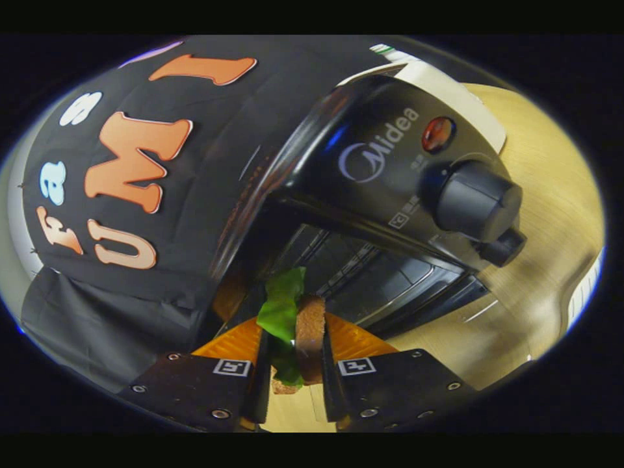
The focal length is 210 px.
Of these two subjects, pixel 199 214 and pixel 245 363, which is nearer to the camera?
pixel 245 363

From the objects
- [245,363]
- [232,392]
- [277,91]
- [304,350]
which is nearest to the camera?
[232,392]

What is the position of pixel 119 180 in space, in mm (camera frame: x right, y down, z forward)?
(-492, -171, 366)

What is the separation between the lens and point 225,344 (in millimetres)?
88

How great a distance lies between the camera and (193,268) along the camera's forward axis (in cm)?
65.3

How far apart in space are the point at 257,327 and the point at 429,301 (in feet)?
0.450

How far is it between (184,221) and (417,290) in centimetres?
57.7

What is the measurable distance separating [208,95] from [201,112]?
0.050m

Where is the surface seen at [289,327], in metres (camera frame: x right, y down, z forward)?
(-0.011, 0.058, 0.105)

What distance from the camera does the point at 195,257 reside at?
61.9 cm

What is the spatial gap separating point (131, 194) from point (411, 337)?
26.16 inches

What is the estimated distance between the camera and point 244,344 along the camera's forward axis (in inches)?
3.58

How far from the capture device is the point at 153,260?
0.580 metres

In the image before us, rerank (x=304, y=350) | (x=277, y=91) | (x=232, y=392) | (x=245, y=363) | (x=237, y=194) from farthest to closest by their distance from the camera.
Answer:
(x=237, y=194) → (x=277, y=91) → (x=304, y=350) → (x=245, y=363) → (x=232, y=392)

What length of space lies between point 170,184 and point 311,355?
532 mm

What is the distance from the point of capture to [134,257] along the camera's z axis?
0.549 metres

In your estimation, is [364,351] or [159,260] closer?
[364,351]

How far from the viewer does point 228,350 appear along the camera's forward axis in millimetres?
83

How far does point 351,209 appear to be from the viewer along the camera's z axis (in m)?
0.077

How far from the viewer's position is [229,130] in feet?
1.284

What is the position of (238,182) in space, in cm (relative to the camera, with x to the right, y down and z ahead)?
(-17.5, -14.6, 48.3)

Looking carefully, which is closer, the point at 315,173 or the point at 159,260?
the point at 315,173

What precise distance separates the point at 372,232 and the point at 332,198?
2.8 cm
